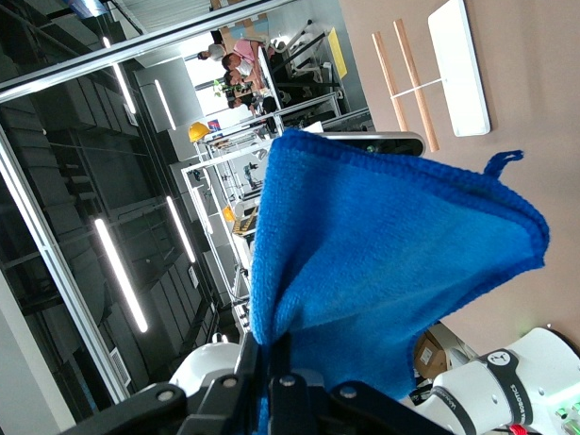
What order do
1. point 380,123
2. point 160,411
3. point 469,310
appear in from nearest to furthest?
point 160,411 → point 469,310 → point 380,123

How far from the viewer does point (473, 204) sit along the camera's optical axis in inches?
5.73

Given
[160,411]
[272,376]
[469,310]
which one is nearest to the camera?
[160,411]

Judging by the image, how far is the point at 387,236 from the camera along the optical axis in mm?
145

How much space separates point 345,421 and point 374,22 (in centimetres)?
105.8

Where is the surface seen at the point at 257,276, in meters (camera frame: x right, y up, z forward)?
(-0.012, -0.023, 0.142)

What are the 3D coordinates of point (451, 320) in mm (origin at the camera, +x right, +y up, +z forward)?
(511, -326, 1146)

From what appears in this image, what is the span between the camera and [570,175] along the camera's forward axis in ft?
1.72

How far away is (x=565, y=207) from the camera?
55.1cm

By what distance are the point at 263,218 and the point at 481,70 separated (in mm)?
657

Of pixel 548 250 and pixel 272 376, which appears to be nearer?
pixel 272 376

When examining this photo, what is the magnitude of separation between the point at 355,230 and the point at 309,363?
0.06m

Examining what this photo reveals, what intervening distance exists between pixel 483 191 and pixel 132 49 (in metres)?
1.26

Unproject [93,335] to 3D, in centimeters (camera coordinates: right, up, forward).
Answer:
(-68.1, -41.0, 125.8)

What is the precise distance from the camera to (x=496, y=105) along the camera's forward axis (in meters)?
0.63

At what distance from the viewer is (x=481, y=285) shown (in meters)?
0.16

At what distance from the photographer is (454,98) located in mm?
722

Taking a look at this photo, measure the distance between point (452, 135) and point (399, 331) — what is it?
734mm

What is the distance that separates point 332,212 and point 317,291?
32mm

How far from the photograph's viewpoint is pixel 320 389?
120 mm

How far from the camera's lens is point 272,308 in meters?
0.14

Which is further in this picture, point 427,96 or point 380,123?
point 380,123
